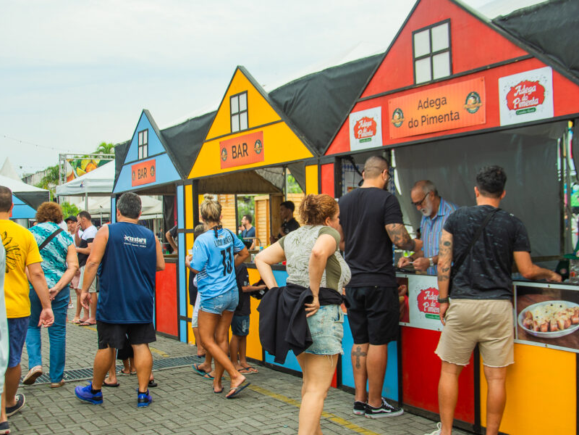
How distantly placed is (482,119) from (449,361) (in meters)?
1.78

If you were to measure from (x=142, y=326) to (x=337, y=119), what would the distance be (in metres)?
2.72

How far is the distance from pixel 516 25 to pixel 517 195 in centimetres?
241

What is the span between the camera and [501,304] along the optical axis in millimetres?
3708

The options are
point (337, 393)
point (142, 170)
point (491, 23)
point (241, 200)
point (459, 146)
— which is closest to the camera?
point (491, 23)

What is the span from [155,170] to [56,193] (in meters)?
4.70

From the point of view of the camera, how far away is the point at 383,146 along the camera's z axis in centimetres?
493

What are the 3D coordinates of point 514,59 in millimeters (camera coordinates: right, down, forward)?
(1600, -1128, 3995)

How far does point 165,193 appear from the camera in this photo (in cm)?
988

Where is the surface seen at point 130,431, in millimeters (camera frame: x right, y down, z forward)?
(-1279, 1721, 4392)

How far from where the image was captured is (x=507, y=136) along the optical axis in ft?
19.3

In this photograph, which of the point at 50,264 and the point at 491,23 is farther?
the point at 50,264

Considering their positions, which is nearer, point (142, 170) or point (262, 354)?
point (262, 354)

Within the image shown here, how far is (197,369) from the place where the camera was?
6.22 meters

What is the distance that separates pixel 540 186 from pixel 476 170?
0.71 metres

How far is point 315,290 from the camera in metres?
3.54

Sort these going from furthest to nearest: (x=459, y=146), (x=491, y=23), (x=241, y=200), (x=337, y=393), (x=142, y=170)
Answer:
(x=241, y=200) → (x=142, y=170) → (x=459, y=146) → (x=337, y=393) → (x=491, y=23)

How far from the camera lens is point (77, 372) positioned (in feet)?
20.9

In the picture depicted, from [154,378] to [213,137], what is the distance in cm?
317

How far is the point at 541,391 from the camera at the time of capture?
3.85 meters

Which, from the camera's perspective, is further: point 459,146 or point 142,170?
point 142,170

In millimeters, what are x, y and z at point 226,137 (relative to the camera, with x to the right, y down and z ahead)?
(-819, -1032, 7087)

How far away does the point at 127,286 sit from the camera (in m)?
4.89
